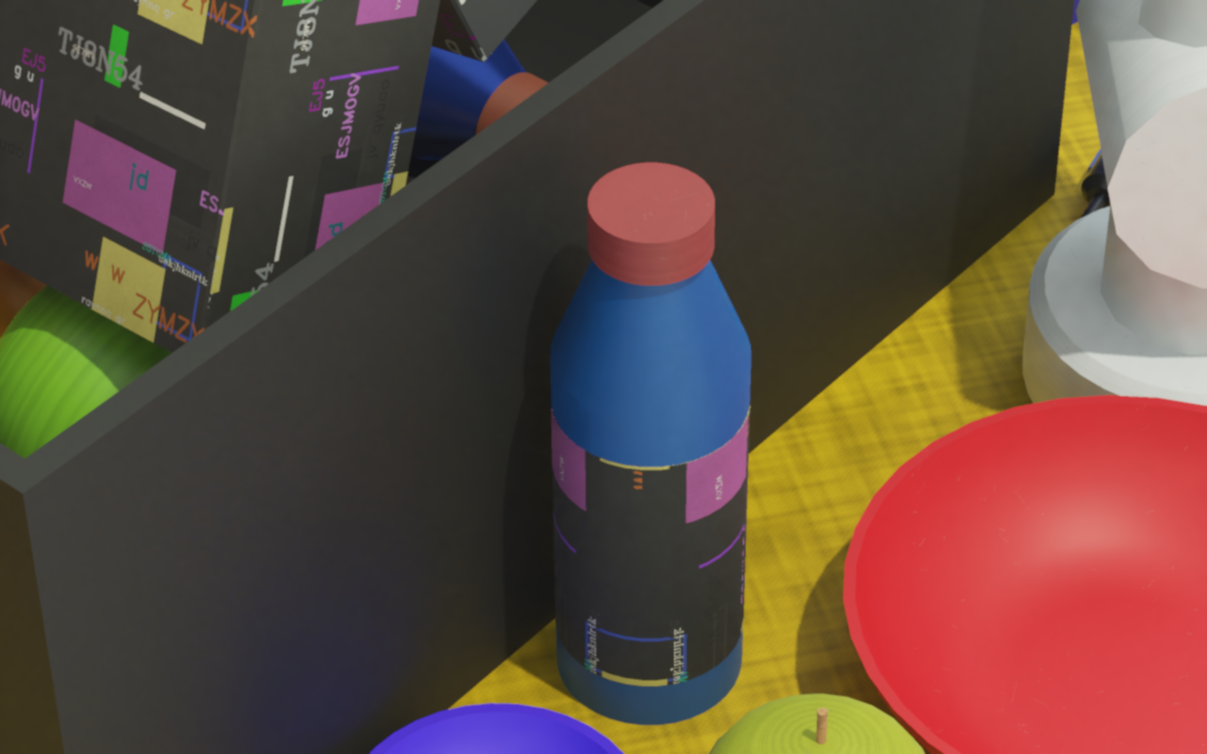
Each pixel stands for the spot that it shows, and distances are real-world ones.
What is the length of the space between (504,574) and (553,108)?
5.51 inches

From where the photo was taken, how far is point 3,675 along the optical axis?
0.80 m

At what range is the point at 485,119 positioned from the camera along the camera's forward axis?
3.475 feet

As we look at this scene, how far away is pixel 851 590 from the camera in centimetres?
91.1

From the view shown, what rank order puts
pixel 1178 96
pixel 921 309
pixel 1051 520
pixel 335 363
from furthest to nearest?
pixel 921 309 > pixel 1051 520 > pixel 1178 96 > pixel 335 363

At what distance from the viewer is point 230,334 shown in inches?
30.85

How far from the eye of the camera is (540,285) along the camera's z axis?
87.3cm

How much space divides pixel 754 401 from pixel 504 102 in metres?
0.13

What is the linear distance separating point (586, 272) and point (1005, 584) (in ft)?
0.55

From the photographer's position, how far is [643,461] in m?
0.86

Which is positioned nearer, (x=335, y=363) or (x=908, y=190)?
(x=335, y=363)

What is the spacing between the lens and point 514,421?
0.89 meters

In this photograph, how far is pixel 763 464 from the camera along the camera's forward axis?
3.277 feet

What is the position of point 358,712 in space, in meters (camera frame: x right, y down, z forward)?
(-0.061, 0.084, 0.895)

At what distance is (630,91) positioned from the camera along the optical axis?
2.843 ft

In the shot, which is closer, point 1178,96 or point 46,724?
point 46,724

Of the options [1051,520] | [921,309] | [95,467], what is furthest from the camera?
[921,309]

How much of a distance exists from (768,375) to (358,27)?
0.670 ft

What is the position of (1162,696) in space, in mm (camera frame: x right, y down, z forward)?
(145, 83, 927)

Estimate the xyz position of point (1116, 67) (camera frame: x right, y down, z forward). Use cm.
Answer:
(13.4, -8.1, 93.5)

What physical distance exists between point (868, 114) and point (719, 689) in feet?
0.54

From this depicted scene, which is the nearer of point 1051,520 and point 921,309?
point 1051,520

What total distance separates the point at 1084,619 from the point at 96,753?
0.28m
